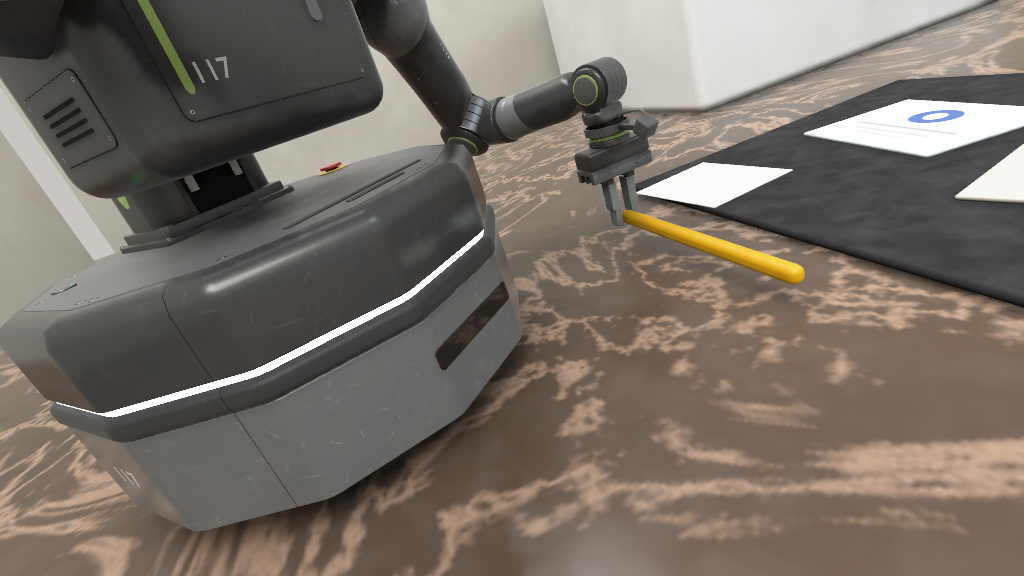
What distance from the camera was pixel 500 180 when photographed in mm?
1586

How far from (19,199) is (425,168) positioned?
2.696 m

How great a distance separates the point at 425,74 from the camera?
29.95 inches

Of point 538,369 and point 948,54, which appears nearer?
point 538,369

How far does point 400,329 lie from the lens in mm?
436

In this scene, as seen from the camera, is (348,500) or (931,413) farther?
(348,500)

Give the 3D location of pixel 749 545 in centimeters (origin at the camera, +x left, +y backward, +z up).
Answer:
(-16.0, -33.0, -17.3)

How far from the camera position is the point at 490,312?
0.538 meters

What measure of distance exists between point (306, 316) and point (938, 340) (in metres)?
0.549

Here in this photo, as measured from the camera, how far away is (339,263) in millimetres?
400

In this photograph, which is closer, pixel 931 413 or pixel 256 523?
pixel 931 413

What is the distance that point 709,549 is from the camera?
336 mm

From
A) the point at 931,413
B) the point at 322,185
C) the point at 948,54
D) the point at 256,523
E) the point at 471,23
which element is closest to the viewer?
the point at 931,413

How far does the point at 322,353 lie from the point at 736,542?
33.9 centimetres

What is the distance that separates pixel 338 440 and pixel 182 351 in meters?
0.143

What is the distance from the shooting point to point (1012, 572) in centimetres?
27.4

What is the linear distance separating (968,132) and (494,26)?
7.945 feet

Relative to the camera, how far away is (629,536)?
14.25 inches

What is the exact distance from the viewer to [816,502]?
34.2 cm

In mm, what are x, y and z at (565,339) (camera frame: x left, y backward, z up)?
(-68, -626, -66)

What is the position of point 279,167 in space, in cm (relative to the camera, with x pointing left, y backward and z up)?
(125.2, -264.3, 64.9)

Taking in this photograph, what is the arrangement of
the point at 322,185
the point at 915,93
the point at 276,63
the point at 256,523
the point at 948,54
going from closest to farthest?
the point at 276,63 → the point at 256,523 → the point at 322,185 → the point at 915,93 → the point at 948,54

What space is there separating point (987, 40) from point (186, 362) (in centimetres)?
191.5
